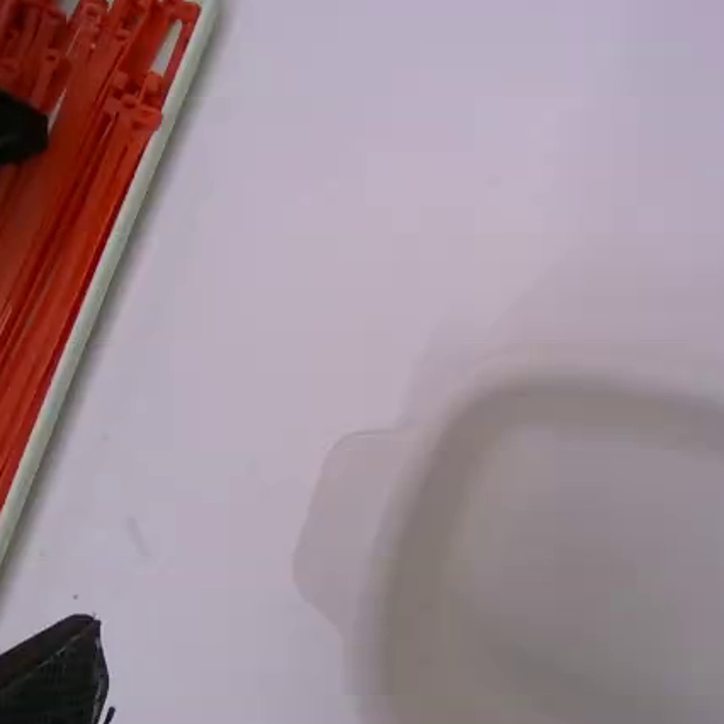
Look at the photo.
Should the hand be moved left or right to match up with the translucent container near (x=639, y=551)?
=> The answer is right.
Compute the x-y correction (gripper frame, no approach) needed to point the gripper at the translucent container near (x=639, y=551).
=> Move 2.9 in to the right and 2.9 in down.
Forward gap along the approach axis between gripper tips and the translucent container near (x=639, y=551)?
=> About 4.5 in.
